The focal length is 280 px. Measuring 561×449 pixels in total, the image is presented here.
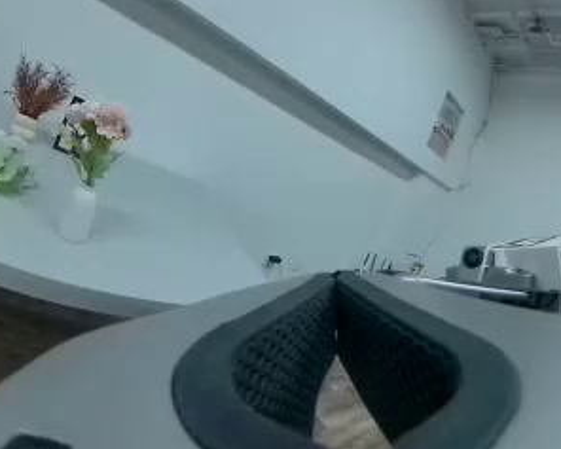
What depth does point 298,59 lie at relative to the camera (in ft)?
4.234

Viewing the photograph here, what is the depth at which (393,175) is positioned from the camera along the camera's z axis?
2.247 m

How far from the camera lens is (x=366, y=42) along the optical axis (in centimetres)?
142.1

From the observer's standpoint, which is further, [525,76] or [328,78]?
[525,76]

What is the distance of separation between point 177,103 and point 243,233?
84.7cm

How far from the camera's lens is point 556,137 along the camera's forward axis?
71.16 inches

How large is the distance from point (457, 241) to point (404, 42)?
1.935 metres

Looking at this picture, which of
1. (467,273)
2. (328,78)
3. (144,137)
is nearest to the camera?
(467,273)

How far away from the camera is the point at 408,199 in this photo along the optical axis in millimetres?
2438

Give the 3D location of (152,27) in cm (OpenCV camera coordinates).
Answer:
(-62.5, -84.2, 106.8)

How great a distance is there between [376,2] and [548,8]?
1665 millimetres

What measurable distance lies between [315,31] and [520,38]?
213.7cm

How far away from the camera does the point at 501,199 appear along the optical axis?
7.217ft

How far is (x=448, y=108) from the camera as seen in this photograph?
2.063 meters

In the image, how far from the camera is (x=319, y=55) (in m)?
1.332

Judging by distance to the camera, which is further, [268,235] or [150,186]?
[268,235]

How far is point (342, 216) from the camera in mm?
2148

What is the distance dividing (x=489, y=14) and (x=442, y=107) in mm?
1009

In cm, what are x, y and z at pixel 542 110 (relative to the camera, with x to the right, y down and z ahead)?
(254.0, -95.8, 190.3)

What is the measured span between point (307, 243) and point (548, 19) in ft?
9.011

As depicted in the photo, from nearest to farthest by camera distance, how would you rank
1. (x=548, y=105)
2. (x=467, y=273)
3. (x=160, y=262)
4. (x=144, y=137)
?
(x=467, y=273) → (x=160, y=262) → (x=144, y=137) → (x=548, y=105)

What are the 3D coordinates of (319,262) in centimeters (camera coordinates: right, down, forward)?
(29.0, 29.5, 223.2)

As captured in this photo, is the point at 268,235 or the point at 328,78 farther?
the point at 268,235
